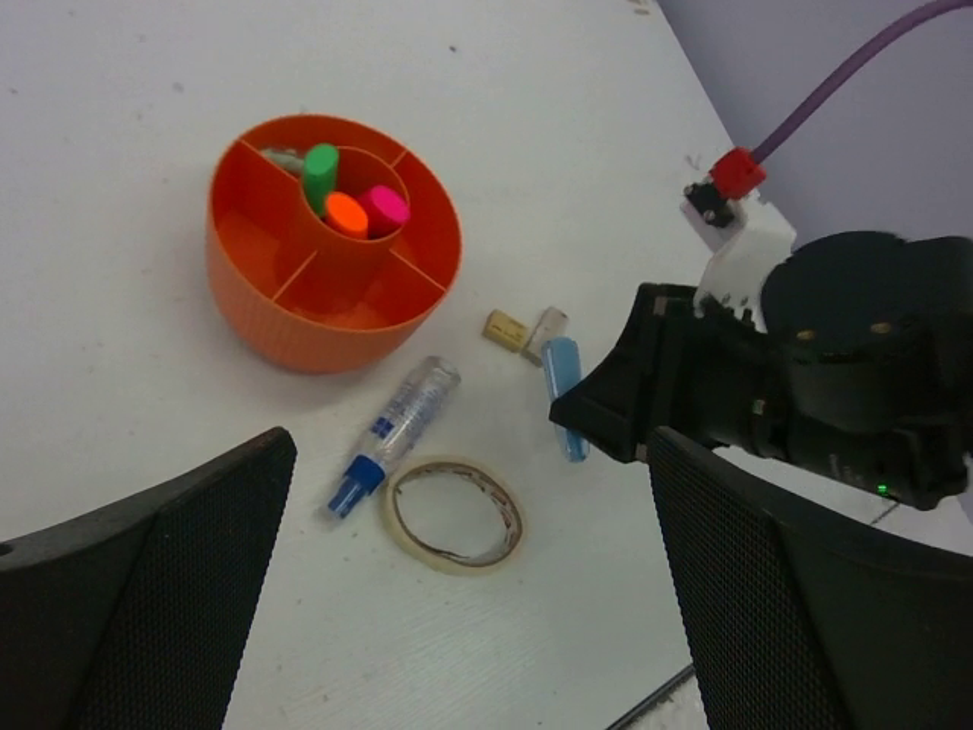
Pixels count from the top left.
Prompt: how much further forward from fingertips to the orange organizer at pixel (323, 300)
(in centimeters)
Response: About 20.0 cm.

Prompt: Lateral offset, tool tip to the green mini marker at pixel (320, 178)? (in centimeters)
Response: 8.2 cm to the left.

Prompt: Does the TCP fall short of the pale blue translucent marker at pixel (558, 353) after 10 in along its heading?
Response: No.

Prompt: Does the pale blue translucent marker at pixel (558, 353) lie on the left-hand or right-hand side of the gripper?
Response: Right.

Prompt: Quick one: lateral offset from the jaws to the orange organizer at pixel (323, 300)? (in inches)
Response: 3.9 in to the left.

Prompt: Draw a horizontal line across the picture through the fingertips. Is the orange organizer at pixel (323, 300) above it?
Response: Yes.

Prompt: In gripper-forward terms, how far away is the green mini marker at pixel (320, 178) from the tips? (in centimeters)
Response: About 19.8 cm.

